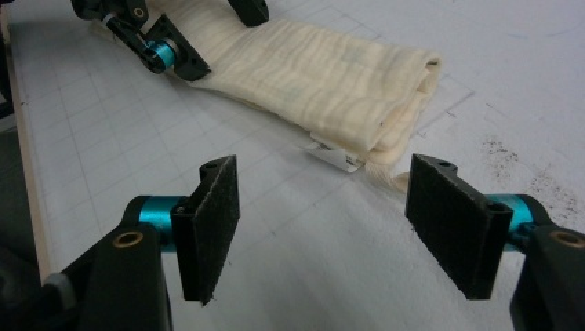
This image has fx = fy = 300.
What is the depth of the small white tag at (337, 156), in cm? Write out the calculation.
Actual size ≈ 3.0 cm
Endpoints: (311, 143), (359, 167)
Size in the image = √((359 - 311)² + (167 - 143)²) = 54 px
Distance = focal length × actual size / size in the image = 300 × 3.0 / 54 = 16.7 cm
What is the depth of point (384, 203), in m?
0.143
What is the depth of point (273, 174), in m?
0.160
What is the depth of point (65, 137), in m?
0.195
